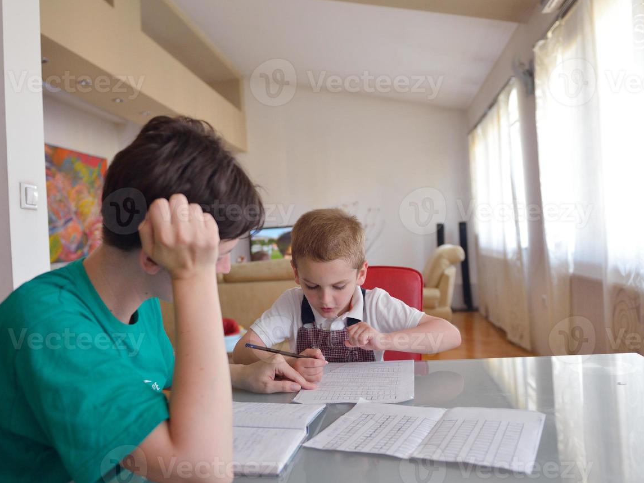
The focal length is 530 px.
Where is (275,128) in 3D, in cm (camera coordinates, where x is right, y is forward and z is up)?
(-68, 765, 163)

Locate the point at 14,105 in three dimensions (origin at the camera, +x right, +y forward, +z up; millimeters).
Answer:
(-1132, 1936, 499)

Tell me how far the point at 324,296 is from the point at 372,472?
0.75m

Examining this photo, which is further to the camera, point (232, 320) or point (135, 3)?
point (135, 3)

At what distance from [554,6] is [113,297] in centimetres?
333

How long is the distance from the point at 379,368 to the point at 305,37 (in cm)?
500

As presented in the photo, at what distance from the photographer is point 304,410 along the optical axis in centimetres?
99

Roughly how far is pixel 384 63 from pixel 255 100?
8.25ft

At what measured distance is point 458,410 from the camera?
0.94m

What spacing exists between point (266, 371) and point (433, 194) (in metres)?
6.57

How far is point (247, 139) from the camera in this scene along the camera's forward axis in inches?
303

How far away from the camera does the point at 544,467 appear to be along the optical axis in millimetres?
708

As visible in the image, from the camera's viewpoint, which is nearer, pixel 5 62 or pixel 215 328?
pixel 215 328

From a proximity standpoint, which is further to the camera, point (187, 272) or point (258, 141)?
point (258, 141)

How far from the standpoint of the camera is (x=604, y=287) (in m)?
2.75

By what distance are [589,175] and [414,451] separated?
271cm

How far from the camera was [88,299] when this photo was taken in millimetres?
800

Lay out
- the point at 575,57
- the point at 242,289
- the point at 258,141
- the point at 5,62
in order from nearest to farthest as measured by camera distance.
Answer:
the point at 5,62
the point at 575,57
the point at 242,289
the point at 258,141

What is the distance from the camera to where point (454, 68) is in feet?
18.7

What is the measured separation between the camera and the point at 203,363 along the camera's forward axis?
0.71 meters

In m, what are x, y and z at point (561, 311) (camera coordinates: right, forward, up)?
(1.55, 3.51, -0.45)

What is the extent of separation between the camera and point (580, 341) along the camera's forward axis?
129 inches

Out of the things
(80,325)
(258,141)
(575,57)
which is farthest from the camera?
(258,141)
